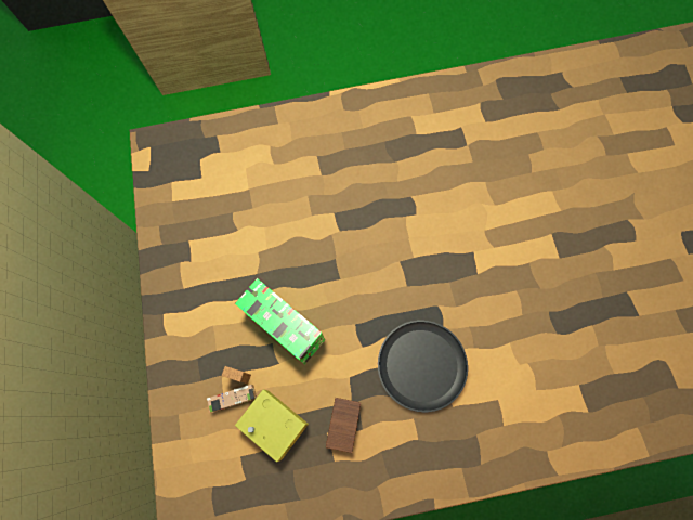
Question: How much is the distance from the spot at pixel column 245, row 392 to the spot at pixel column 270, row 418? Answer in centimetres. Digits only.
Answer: 8.5

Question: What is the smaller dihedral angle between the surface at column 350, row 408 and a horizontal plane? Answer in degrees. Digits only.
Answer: 0

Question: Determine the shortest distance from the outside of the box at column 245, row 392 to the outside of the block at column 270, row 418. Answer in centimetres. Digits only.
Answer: 0.9

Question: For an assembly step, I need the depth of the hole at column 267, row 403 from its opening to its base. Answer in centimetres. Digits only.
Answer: 0.5

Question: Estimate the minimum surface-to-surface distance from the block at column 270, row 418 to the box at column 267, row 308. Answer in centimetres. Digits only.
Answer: 8.7

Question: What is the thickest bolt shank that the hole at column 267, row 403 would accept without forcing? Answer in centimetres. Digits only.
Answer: 1.8

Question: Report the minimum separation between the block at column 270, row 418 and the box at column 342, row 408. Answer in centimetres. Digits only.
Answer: 4.5

